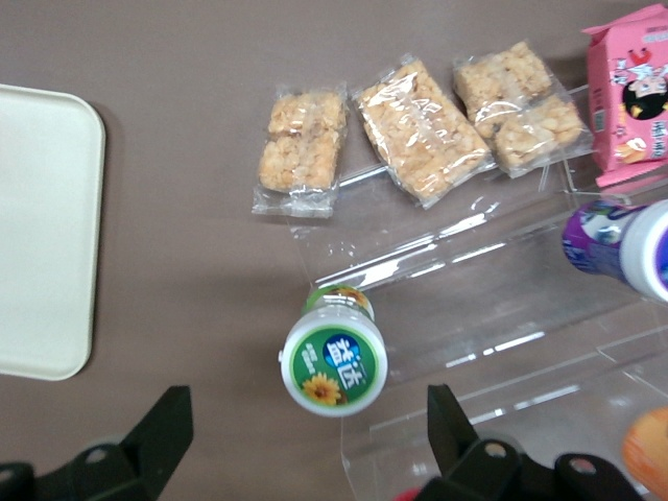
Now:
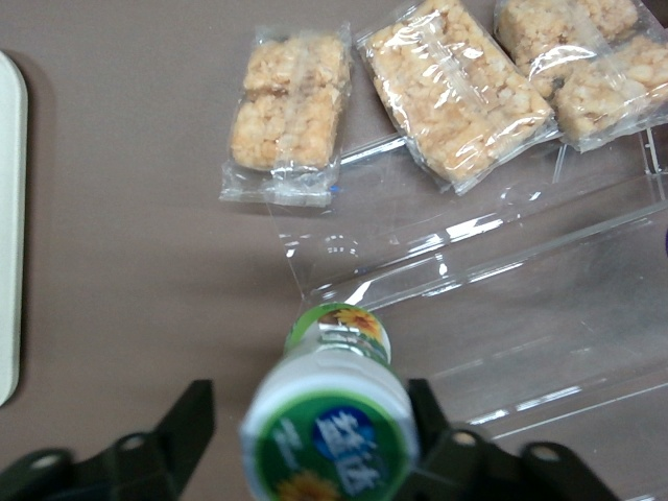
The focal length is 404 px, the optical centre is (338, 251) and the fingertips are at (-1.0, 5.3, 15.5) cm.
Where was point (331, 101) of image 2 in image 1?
[332, 142]
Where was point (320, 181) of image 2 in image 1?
[325, 199]
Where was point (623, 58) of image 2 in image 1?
[540, 112]
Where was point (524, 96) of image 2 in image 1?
[469, 139]
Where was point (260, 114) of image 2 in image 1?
[280, 150]
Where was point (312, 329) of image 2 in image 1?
[320, 299]
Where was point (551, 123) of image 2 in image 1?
[489, 158]
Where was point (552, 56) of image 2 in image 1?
[491, 110]
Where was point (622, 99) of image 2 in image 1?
[537, 142]
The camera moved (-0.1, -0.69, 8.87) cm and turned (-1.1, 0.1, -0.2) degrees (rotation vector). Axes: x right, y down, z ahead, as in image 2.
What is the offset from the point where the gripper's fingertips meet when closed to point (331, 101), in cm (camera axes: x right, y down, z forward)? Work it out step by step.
Same point in image 1: (332, 142)
Lens distortion: small
With the camera's turn undone = (332, 142) rotated by (1.1, -0.1, 0.2) degrees = (332, 134)
Shift in y = 134 - 101 = 33 px
Pixels from centre = 134 - 251 = -117 px
Depth = (focal length · move down - pixels from centre · move ahead) / shift = (404 · (-0.69) - (-117) · 8.87) / 33 = (-278.76 - (-1037.79)) / 33 = 759.03 / 33 = 23.0 cm
Right of the camera = (x - centre x) · depth / focal length = (331 - 338) · 23.0 / 404 = -0.4 cm
Down from the camera = (y - centre y) · depth / focal length = (101 - 251) · 23.0 / 404 = -8.5 cm
Offset = (right, down, depth) - fingertips = (-0.4, -8.5, 23.0) - (-1.0, 5.3, 15.5) = (0.6, -13.8, 7.5) cm
Between the fingers? no
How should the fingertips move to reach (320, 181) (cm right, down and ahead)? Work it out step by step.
Same point in image 1: (325, 199)
Lens distortion: small, but the point shifts too little to triangulate reliably
Estimated depth ≈ 23.0 cm
Right of the camera = (x - centre x) · depth / focal length = (320 - 338) · 23.0 / 404 = -1.0 cm
Down from the camera = (y - centre y) · depth / focal length = (181 - 251) · 23.0 / 404 = -4.0 cm
Offset = (right, down, depth) - fingertips = (-1.0, -4.0, 23.0) - (-1.0, 5.3, 15.5) = (0.0, -9.3, 7.5) cm
Between the fingers? no
